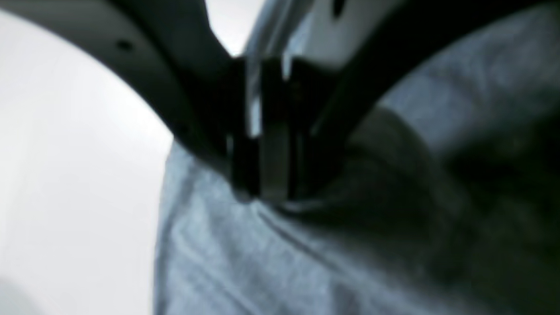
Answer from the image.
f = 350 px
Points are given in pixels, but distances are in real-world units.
What distance separates the point at (133, 302) from the point at (86, 153)? Tell me briefly. About 0.135 meters, straight-line.
Is the point at (86, 153) nearer to the point the photo was taken from than the point at (192, 190)? Return a boolean. false
How far is the point at (32, 151) from where the picture was taken? Tell me briefly. About 0.338 meters from the camera.
I want to know how far the point at (133, 302) is from the camera. Tell me briefly. Roughly 0.304 meters from the viewpoint.
Could you estimate how far the point at (8, 87) is from the camera? Tell me briefly. Its depth is about 0.340 meters.
Tell me how far into the scene the point at (62, 219) sits, measured from the camera. Tell me briefly. 0.334 meters from the camera.
Where along the depth axis is the point at (87, 234), counting from the camera? Tell me briefly. 0.320 meters.
